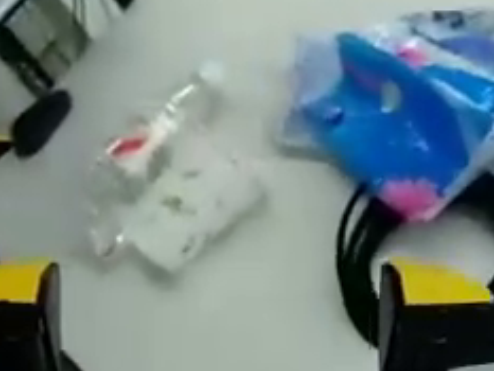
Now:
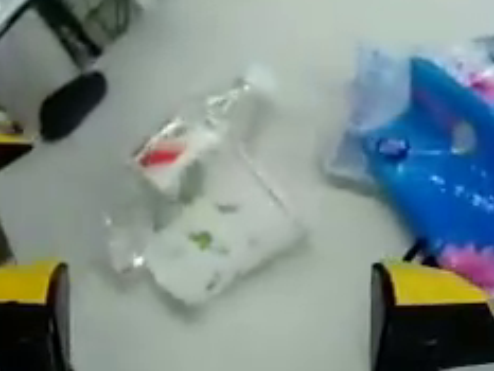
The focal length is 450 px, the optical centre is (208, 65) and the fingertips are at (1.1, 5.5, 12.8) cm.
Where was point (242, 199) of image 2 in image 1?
[204, 164]
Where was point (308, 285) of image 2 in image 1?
[272, 244]
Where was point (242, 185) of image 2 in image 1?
[203, 152]
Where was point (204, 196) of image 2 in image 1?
[171, 168]
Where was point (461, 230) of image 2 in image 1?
[397, 170]
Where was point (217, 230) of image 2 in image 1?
[185, 194]
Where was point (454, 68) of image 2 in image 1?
[380, 42]
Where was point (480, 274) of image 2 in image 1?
[417, 200]
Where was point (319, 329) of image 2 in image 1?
[287, 281]
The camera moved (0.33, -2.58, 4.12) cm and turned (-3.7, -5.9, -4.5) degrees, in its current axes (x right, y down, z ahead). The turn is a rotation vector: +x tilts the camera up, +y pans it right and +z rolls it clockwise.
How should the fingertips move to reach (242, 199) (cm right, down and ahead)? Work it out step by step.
In image 1: (204, 164)
Lens distortion: small
With the camera's turn undone = (204, 164) rotated by (3.7, 5.9, 4.5) degrees = (244, 135)
Shift in y = 135 - 199 = -64 px
Pixels from centre = 135 - 65 = 70 px
Depth = (focal length * move down - pixels from centre * move ahead) / shift = (450 * (-2.58) - 70 * 4.12) / (-64) = (-1161 - 288.4) / (-64) = -1449.4 / (-64) = 22.6 cm
Right of the camera: about 1.7 cm
Down from the camera: about 7.0 cm
From the fingertips = (right, down, depth) - fingertips = (1.7, 7.0, 22.6) - (1.1, 5.5, 12.8) = (0.6, 1.5, 9.8) cm
Is that point where the fingertips would close? no
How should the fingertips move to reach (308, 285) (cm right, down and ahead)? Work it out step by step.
In image 1: (272, 244)
Lens distortion: too large to triangulate
Estimated depth: about 22.2 cm
Right of the camera: about 5.5 cm
Down from the camera: about 12.1 cm
From the fingertips = (right, down, depth) - fingertips = (5.5, 12.1, 22.2) - (1.1, 5.5, 12.8) = (4.4, 6.6, 9.4) cm
Is that point where the fingertips would close? no
